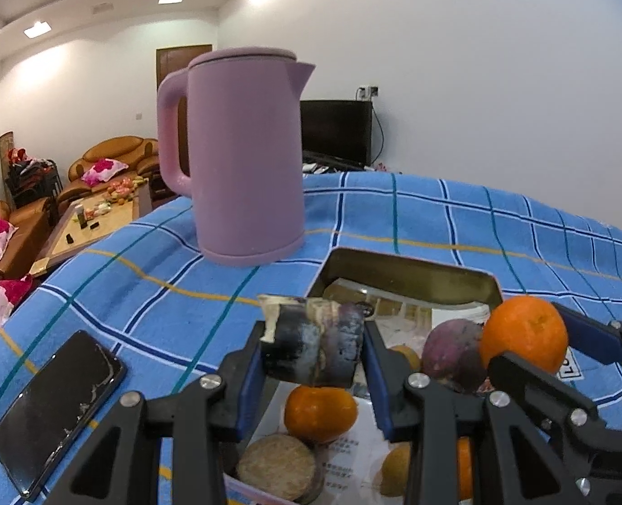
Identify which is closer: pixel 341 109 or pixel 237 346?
pixel 237 346

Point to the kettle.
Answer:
(241, 153)

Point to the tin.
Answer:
[413, 273]

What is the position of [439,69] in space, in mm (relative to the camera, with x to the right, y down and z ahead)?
(725, -1051, 1200)

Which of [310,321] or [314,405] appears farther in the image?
[314,405]

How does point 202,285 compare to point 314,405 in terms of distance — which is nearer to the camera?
point 314,405

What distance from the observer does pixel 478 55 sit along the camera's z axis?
3.210 ft

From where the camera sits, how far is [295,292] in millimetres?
256

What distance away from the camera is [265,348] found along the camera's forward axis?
0.319 feet

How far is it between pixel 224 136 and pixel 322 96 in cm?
211.8

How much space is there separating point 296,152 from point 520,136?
1359mm

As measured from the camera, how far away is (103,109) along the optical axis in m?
2.658

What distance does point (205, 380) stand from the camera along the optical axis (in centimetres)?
7.5

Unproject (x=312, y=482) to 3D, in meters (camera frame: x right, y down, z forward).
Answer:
(0.000, 0.097, 0.088)

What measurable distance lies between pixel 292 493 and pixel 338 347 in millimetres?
69

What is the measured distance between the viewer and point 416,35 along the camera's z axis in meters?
1.193

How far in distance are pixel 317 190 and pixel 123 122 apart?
13.459ft

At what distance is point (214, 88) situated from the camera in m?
0.215

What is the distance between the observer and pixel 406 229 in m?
0.351
